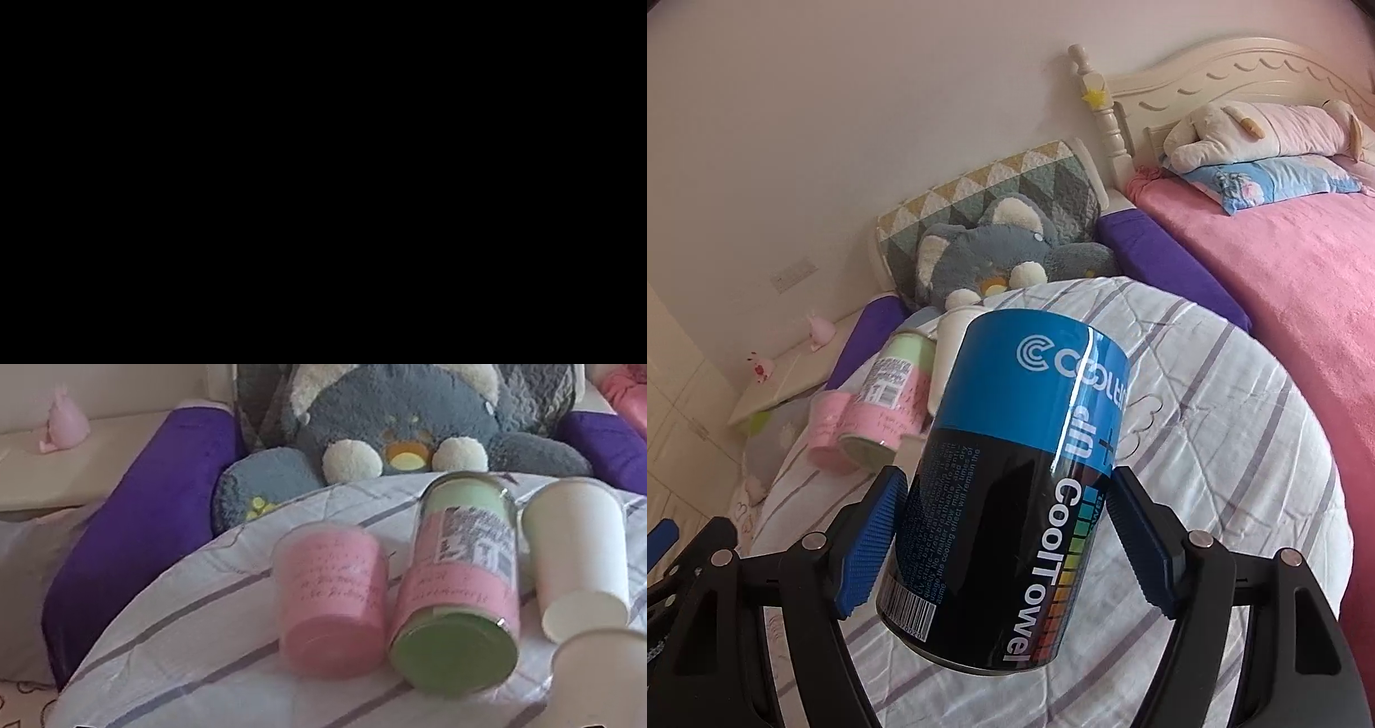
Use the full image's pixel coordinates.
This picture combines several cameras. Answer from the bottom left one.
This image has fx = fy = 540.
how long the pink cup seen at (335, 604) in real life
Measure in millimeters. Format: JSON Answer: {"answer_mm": 86}
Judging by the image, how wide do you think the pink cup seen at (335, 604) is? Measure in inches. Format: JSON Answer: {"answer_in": 2.3}
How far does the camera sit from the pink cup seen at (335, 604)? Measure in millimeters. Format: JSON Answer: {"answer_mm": 268}
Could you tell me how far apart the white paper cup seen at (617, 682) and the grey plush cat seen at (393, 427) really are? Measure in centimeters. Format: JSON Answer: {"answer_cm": 72.4}
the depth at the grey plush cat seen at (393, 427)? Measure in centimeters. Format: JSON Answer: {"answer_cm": 86.9}
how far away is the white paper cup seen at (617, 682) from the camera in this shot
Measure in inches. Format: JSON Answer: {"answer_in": 8.1}
